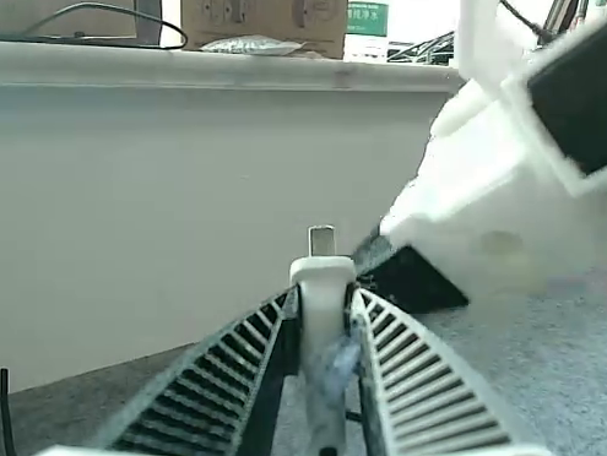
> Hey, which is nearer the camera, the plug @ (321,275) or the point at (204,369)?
the point at (204,369)
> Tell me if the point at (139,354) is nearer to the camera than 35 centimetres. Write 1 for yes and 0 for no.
0
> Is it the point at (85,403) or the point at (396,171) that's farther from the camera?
the point at (396,171)
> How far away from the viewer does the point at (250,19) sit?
about 54.8 centimetres
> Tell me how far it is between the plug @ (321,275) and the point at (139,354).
about 42.1 centimetres
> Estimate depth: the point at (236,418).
about 9.0 centimetres
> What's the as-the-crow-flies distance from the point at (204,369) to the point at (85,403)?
about 38.1 centimetres
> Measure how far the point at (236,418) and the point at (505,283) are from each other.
about 8.5 centimetres
